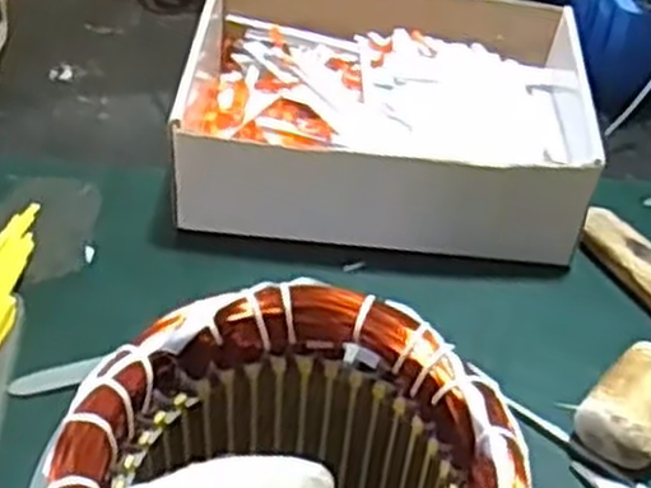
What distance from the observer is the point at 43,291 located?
0.549m

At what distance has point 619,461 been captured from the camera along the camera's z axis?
478 millimetres

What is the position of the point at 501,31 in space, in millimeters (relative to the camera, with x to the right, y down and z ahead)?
(122, -147, 666)

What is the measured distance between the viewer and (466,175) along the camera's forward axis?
0.539 metres

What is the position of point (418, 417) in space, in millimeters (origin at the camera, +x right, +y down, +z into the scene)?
(31, 57, 330)

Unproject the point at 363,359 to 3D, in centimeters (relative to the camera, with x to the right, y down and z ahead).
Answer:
(1.3, 3.9, 33.9)

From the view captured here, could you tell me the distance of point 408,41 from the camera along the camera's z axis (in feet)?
2.185

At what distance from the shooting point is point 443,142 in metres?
0.606

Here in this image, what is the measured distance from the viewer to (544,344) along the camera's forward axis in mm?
565

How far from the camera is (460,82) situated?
651mm

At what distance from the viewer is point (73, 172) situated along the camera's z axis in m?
0.623

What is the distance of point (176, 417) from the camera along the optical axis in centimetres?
33.3
